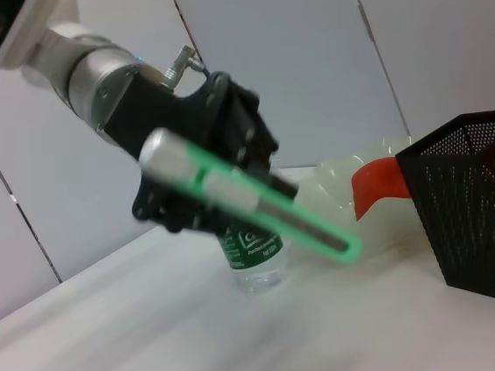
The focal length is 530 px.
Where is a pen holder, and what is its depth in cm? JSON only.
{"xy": [469, 196], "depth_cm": 33.7}
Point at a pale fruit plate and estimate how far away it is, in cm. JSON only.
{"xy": [329, 196], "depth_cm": 61.7}
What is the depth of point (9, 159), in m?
0.863
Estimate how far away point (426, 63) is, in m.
0.616
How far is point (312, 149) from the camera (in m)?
0.864
